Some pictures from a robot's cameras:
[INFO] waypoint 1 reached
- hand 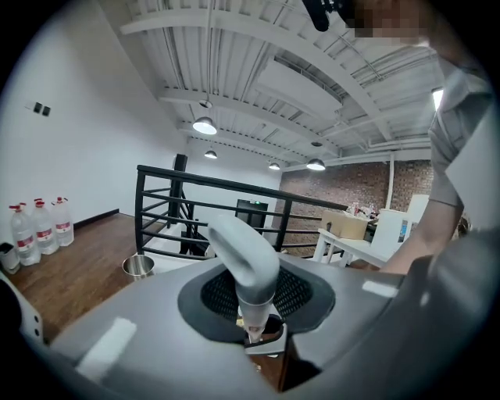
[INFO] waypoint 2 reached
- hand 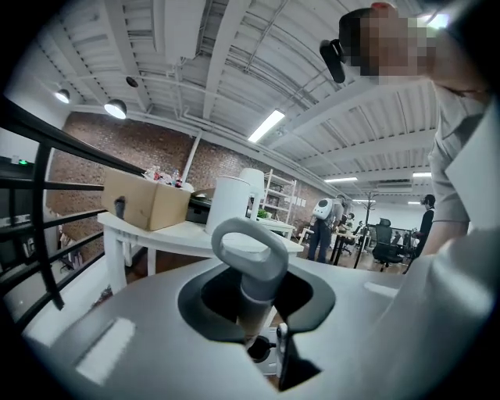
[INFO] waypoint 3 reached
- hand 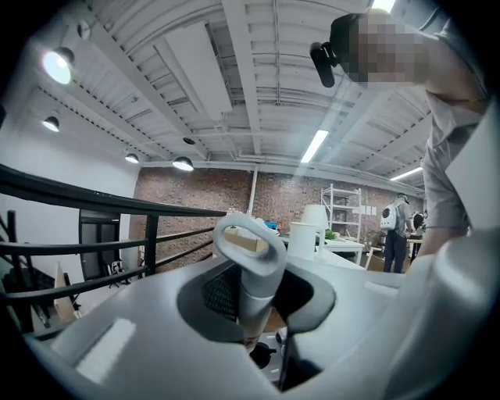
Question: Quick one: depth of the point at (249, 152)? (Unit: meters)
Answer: approximately 3.65 meters

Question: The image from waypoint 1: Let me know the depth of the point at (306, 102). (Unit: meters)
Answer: approximately 1.64 meters

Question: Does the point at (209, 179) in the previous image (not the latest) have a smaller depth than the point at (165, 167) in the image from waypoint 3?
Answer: yes

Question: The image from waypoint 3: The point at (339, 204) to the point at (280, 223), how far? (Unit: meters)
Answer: approximately 1.94 meters

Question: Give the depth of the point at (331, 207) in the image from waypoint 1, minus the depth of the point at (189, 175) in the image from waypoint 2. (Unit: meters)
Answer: -1.54 meters

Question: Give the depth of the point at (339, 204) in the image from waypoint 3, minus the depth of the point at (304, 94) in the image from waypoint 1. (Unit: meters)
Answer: 1.61 meters

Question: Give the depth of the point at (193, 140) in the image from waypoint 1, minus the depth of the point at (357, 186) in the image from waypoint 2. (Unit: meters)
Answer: 1.38 meters

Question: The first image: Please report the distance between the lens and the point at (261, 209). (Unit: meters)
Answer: approximately 6.85 meters

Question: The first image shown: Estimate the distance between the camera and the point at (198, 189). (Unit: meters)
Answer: approximately 5.58 meters

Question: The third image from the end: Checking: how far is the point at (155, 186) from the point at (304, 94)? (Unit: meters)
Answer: approximately 4.35 meters

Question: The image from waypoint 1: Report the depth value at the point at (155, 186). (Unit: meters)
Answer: approximately 3.07 meters

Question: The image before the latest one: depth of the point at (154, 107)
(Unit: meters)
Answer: approximately 2.39 meters

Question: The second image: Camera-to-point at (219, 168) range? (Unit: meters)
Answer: approximately 3.22 meters

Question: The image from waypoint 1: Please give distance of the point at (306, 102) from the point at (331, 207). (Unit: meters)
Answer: approximately 1.81 meters

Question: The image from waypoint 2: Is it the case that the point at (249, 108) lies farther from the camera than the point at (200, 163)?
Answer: no

